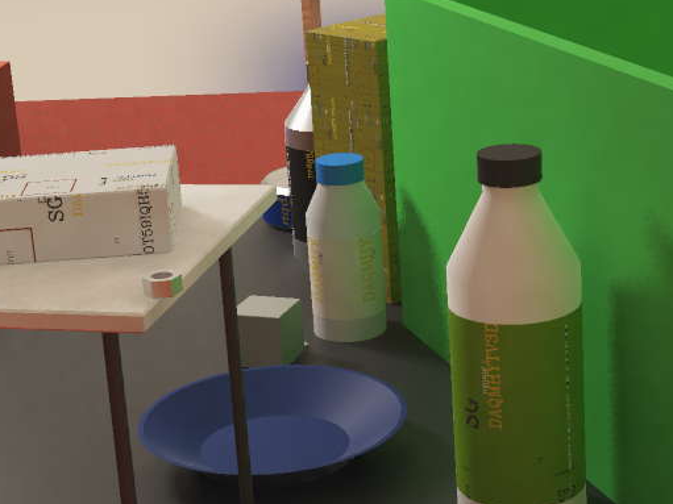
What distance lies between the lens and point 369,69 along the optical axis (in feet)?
3.577

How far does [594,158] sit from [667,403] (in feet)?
0.392

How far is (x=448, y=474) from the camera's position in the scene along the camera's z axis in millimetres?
884

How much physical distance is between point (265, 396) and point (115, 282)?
330 millimetres

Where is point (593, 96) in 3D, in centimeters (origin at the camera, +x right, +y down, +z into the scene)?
(12.0, -7.2, 79.1)

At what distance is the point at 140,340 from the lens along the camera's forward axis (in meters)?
1.103

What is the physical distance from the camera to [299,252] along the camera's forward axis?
1.237 meters

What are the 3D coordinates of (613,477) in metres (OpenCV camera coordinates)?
(0.136, 0.111, 0.839)

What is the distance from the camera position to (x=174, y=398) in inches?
37.56

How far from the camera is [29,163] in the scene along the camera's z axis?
724 mm

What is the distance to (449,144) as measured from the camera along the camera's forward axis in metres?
0.971

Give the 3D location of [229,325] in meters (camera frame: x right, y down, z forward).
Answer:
(-0.049, 0.034, 0.775)

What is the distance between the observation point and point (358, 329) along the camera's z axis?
1073mm

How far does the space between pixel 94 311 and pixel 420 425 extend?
0.359m

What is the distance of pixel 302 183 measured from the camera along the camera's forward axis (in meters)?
1.214
